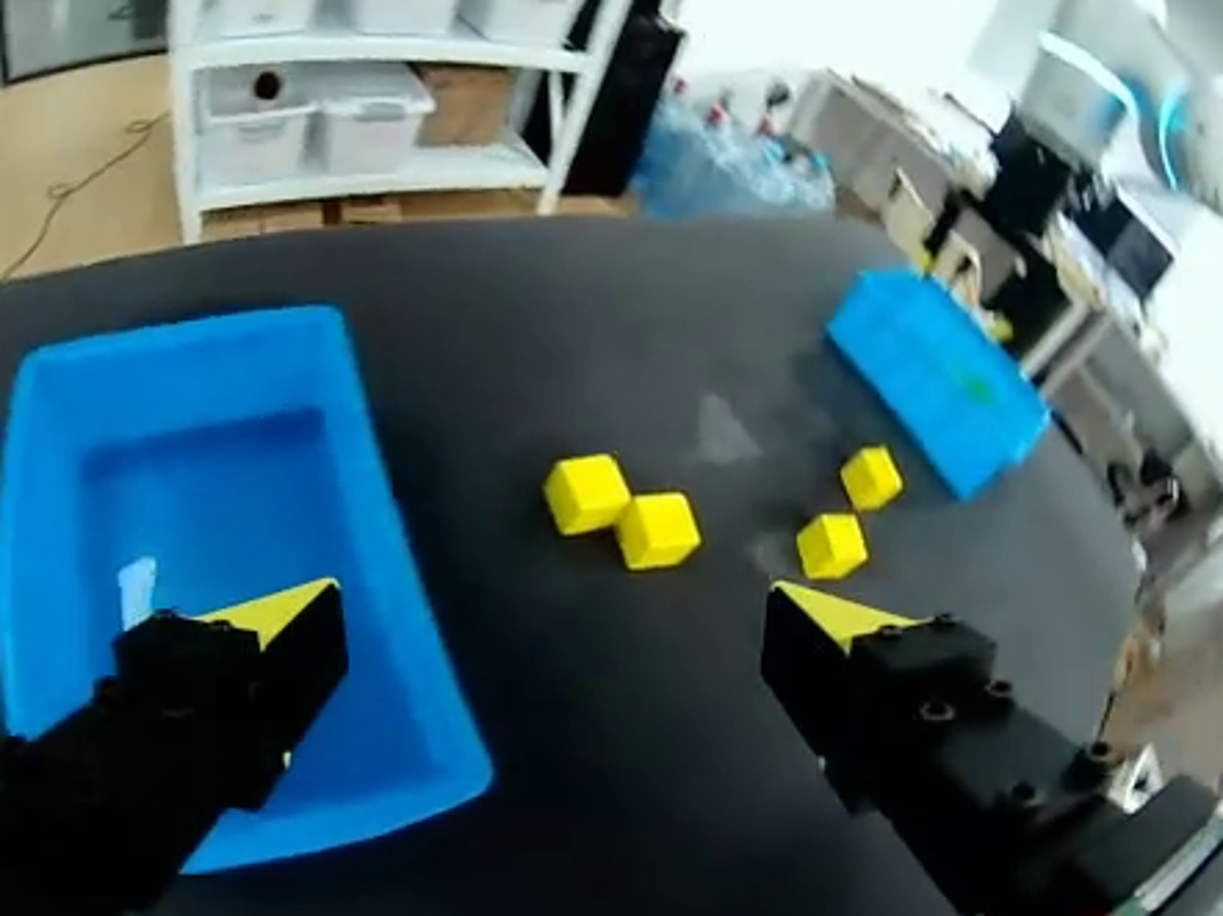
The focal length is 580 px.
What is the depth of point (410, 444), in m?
0.32
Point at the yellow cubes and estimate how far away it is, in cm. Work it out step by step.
Location: (657, 527)
Endpoints: (618, 531), (698, 531)
Apparent size = 698 - 618 = 80 px
True size ≈ 4.4 cm
Depth = focal length · true size / apparent size = 580 · 4.4 / 80 = 31.9 cm
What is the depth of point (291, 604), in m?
0.09
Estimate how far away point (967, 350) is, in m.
0.53
